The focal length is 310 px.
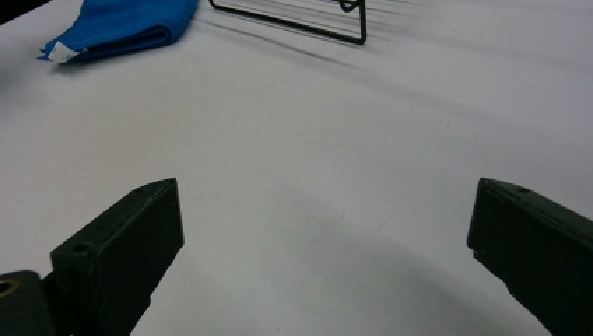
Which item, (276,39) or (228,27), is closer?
(276,39)

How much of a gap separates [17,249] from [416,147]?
0.242 m

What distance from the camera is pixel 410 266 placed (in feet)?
0.424

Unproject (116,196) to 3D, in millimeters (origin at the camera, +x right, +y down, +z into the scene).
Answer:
(-114, 19, 192)

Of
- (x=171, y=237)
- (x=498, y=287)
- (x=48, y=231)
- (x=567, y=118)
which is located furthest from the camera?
(x=48, y=231)

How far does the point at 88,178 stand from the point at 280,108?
14.1cm

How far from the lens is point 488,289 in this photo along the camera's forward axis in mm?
118

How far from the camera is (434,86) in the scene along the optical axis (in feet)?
0.628

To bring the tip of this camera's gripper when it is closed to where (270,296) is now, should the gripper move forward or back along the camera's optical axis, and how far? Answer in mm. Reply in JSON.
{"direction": "forward", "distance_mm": 22}

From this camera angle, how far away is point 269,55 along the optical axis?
25.4 centimetres

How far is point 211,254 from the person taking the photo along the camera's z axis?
153mm

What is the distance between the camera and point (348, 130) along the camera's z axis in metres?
0.184

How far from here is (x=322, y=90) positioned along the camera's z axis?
21.2 centimetres

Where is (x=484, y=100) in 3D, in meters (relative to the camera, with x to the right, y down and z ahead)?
(0.110, -0.039, 0.176)

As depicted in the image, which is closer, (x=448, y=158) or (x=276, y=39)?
(x=448, y=158)

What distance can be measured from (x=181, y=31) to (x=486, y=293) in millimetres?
328

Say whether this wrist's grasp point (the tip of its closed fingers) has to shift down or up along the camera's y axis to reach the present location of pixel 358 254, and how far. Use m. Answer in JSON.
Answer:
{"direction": "down", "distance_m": 0.033}

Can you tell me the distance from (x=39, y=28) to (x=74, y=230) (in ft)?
1.311

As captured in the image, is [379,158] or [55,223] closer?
[379,158]

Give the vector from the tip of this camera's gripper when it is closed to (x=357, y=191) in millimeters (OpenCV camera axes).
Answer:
(23, 6, 45)

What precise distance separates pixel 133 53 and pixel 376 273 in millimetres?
317

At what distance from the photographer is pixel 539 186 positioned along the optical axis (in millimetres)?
138

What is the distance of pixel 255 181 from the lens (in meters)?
0.176

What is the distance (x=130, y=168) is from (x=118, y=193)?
0.065 feet

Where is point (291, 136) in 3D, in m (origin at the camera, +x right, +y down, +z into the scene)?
(-0.003, -0.019, 0.191)

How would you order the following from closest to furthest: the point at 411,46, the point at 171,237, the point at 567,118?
1. the point at 171,237
2. the point at 567,118
3. the point at 411,46

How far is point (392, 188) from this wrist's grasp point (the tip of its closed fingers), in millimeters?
58
